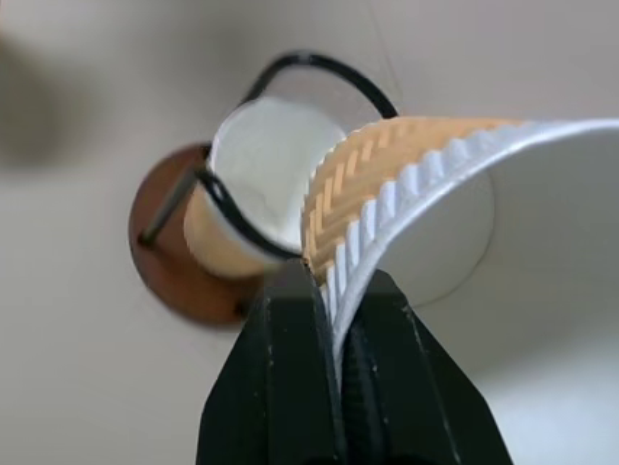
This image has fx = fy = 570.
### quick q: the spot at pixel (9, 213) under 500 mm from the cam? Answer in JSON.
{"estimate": true}

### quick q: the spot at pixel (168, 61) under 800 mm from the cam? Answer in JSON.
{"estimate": true}

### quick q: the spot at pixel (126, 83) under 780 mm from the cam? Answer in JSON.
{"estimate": true}

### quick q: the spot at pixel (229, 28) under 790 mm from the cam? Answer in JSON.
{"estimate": true}

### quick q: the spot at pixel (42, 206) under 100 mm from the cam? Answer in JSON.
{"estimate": false}

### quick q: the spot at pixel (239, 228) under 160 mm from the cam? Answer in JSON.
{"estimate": false}

